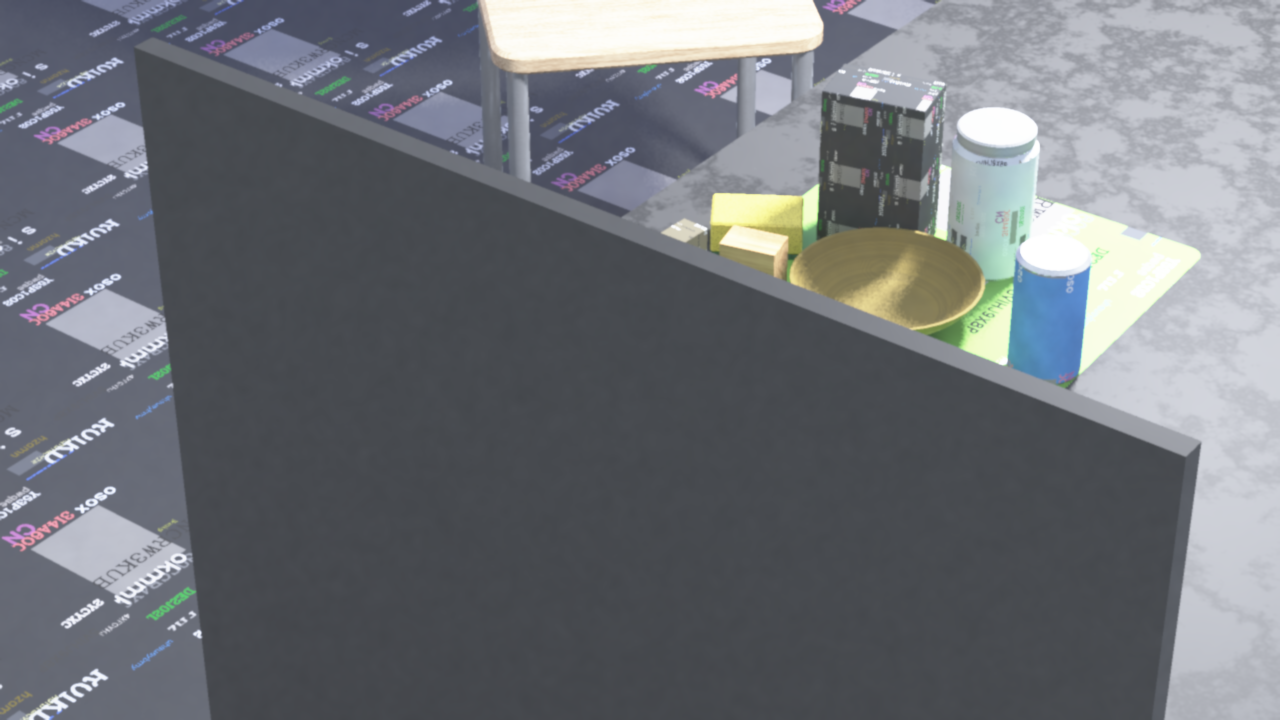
Query: For the box at (879, 152), is its width over 0.2 m? Write 1 for yes and 0 for no.
Result: 0
Query: Work out how far the box at (879, 152) is from the camera's viewpoint. Report lengths in m. Round it. Number only.
Result: 2.6
